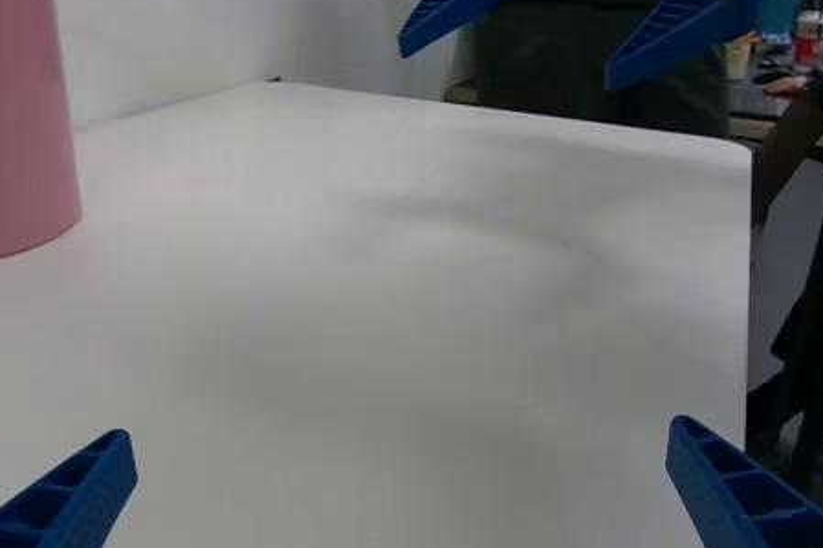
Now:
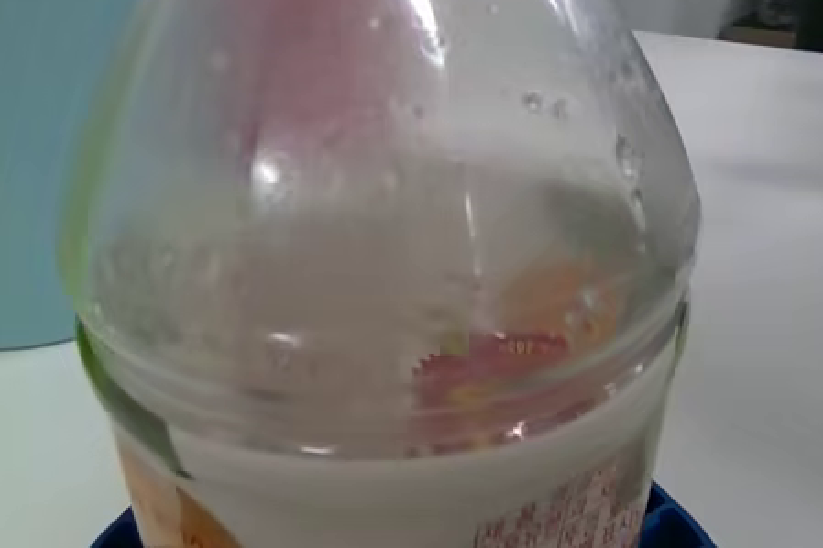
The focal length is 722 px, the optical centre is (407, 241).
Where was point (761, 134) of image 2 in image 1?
[414, 177]
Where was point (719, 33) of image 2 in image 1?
[442, 95]
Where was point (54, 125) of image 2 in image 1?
out of view
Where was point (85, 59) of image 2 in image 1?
out of view
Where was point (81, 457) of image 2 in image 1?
out of view
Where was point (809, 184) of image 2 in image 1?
[438, 216]
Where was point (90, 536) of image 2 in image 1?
out of view
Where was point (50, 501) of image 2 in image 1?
out of view
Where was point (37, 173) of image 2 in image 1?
out of view
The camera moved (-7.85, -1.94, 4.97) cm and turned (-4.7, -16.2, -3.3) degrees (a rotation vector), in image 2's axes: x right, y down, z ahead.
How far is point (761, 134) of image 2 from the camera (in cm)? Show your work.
In image 1: (414, 177)
Lens distortion: small
Corrected for the turn = (414, 177) rotated by (4.7, 16.2, 3.3) degrees = (631, 119)
Shift in x = 631 - 761 = -130 px
Pixels from centre = 631 - 407 = 224 px
Depth = (focal length * move right - pixels from centre * move ahead) / shift = (722 * (-7.85) - 224 * 4.97) / (-130) = (-5667.7 - 1113.28) / (-130) = -6780.98 / (-130) = 52.2 cm
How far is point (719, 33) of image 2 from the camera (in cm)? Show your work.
In image 1: (442, 95)
Lens distortion: small
Corrected for the turn = (442, 95) rotated by (4.7, 16.2, 3.3) degrees = (669, 30)
Shift in x = 669 - 719 = -50 px
Pixels from centre = 669 - 407 = 262 px
Depth = (focal length * move right - pixels from centre * move ahead) / shift = (722 * (-7.85) - 262 * 4.97) / (-50) = (-5667.7 - 1302.14) / (-50) = -6969.84 / (-50) = 139.4 cm
